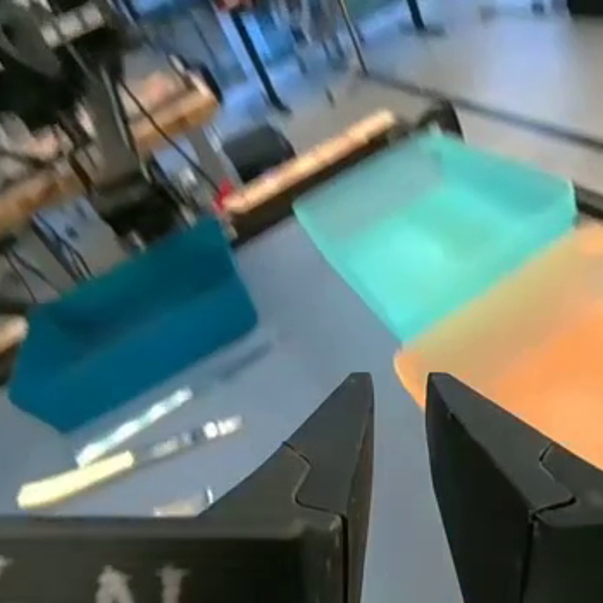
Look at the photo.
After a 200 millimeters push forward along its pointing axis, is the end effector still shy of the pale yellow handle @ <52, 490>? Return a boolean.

true

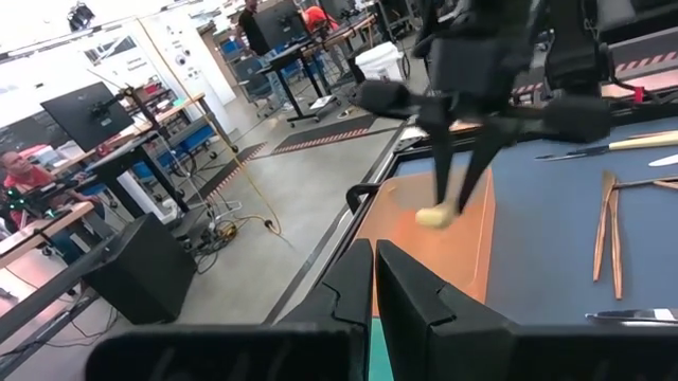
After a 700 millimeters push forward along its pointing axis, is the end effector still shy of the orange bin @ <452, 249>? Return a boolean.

false

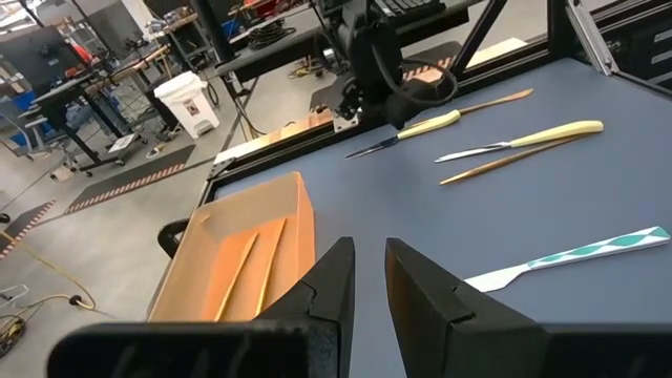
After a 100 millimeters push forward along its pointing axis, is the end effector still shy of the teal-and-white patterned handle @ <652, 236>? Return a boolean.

true

